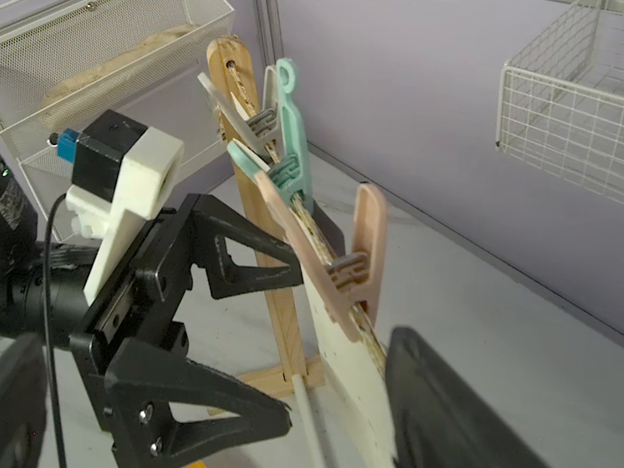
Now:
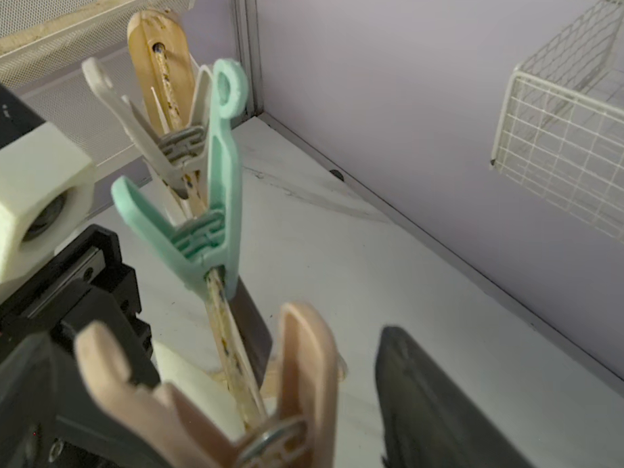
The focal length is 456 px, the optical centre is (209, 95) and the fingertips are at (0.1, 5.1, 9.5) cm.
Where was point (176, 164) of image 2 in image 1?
[259, 136]
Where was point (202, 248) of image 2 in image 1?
[286, 181]
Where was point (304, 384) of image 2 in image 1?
[367, 234]
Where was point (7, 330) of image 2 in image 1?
[133, 271]
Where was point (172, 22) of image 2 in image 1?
[240, 44]
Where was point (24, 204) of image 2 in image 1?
[161, 167]
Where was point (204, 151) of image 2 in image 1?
[277, 122]
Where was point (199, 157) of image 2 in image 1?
[273, 129]
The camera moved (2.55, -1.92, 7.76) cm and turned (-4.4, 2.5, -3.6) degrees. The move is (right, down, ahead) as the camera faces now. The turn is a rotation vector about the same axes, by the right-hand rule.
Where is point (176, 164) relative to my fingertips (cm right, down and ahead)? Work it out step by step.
In image 1: (259, 136)
Lens distortion: small
Corrected for the turn = (259, 136) rotated by (4.4, -2.5, 3.6) degrees = (237, 103)
Disparity in x = 237 − 176 = 61 px
Pixels from centre = 237 − 209 = 28 px
Depth = (focal length × move right − pixels from centre × move ahead) ÷ disparity = (456 × 2.55 − 28 × 7.76) ÷ 61 = (1162.8 − 217.28) ÷ 61 = 945.52 ÷ 61 = 15.5 cm
Right of the camera = (x − centre x) × depth ÷ focal length = (176 − 209) × 15.5 ÷ 456 = -1.1 cm
Down from the camera = (y − centre y) × depth ÷ focal length = (164 − 95) × 15.5 ÷ 456 = 2.3 cm
Offset = (right, down, depth) − fingertips = (-1.1, 2.3, 15.5) − (0.1, 5.1, 9.5) = (-1.2, -2.8, 6.0) cm
Would closing now pinch that exact spot? no
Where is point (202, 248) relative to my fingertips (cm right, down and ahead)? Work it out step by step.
In image 1: (286, 181)
Lens distortion: small
Corrected for the turn = (286, 181) rotated by (4.4, -2.5, 3.6) degrees = (261, 149)
Disparity in y = 149 − 248 = -99 px
Pixels from centre = 149 − 95 = 54 px
Depth = (focal length × move down − pixels from centre × move ahead) ÷ disparity = (456 × (-1.92) − 54 × 7.76) ÷ (-99) = (-875.52 − 419.04) ÷ (-99) = -1294.56 ÷ (-99) = 13.1 cm
Right of the camera ≈ -0.2 cm
Down from the camera ≈ 4.1 cm
Offset = (right, down, depth) − fingertips = (-0.2, 4.1, 13.1) − (0.1, 5.1, 9.5) = (-0.3, -1.0, 3.6) cm
Would closing now pinch that exact spot? no
